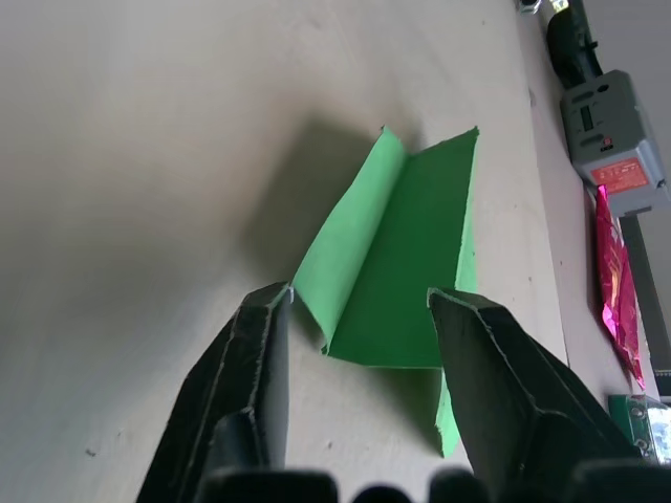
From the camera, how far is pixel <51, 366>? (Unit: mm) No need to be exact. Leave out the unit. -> 79
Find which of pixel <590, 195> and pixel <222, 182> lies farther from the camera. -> pixel <590, 195>
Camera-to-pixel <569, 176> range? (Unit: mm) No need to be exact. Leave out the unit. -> 444
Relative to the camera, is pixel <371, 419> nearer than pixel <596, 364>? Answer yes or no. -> yes
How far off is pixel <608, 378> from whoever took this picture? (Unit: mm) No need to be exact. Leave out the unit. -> 365
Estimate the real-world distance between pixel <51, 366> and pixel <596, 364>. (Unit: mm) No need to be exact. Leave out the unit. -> 393
